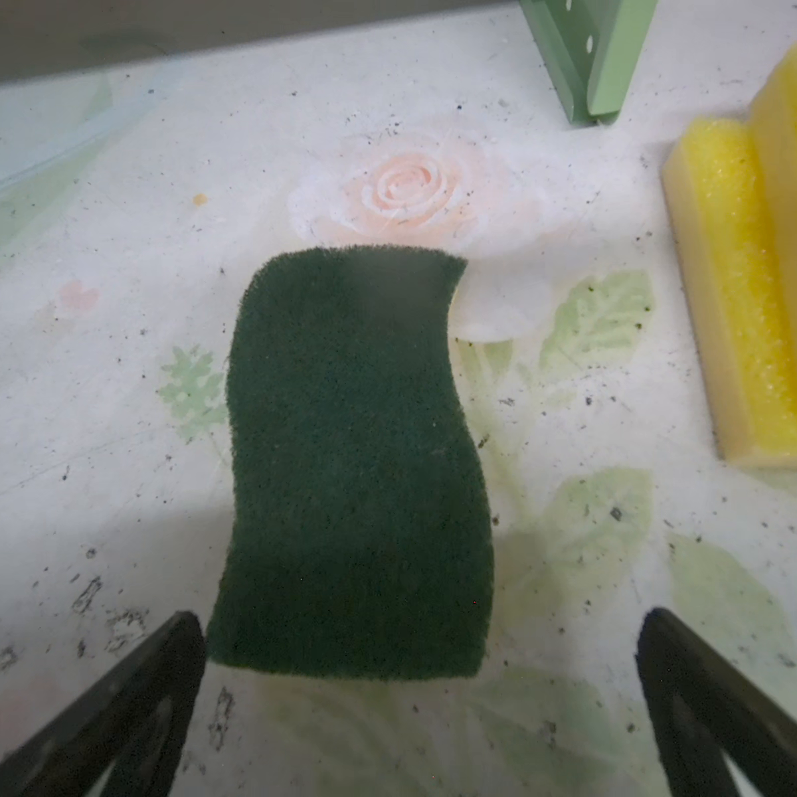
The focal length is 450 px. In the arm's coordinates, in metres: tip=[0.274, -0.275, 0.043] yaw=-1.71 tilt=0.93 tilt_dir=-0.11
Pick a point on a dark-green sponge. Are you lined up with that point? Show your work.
Dark-green sponge: pixel (356, 579)
Going straight down, the gripper lands at: (420, 641)
Error right in the picture: about -0.015 m
Error up in the picture: about 0.013 m
Picture right, in the arm's axes = (cos(yaw), sin(yaw)) = (cos(-1.71), sin(-1.71)) = (-0.139, -0.990)
Picture up, in the arm's axes = (-sin(yaw), cos(yaw)) = (0.990, -0.139)
Move = error right * picture right + error up * picture up = -0.015 * (-0.139, -0.990) + 0.013 * (0.990, -0.139) = (0.015, 0.013) m
New position = tip + move = (0.274, -0.275) + (0.015, 0.013) = (0.289, -0.262) m
Length of the move = sqrt(0.015^2 + 0.013^2) = 0.01985 m
Lined up (within 0.02 m)? 0.01985 < 0.02, so yes
